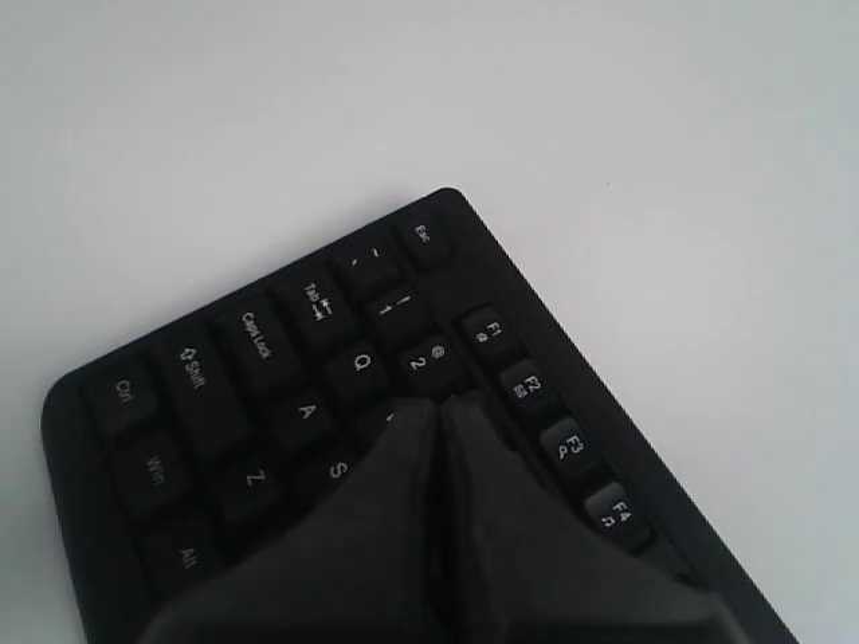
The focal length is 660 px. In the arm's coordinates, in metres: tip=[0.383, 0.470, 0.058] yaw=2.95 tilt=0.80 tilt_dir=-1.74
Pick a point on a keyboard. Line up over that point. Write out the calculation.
Keyboard: pixel (195, 442)
Going straight down, the gripper lands at: (433, 525)
Gap right in the picture ≈ -0.063 m
Gap up in the picture ≈ 0.018 m
Picture right, in the arm's axes = (cos(yaw), sin(yaw)) = (cos(2.95), sin(2.95)) = (-0.982, 0.190)
Picture up, in the arm's axes = (-sin(yaw), cos(yaw)) = (-0.190, -0.982)
Move = gap right × picture right + gap up × picture up = -0.063 × (-0.982, 0.190) + 0.018 × (-0.190, -0.982) = (0.058, -0.030) m
New position = tip + move = (0.383, 0.470) + (0.058, -0.030) = (0.441, 0.440) m
Length of the move = √(0.058² + (-0.030)²) = 0.065 m
Lined up already (within 0.02 m)? 0.065 ≥ 0.02, so no
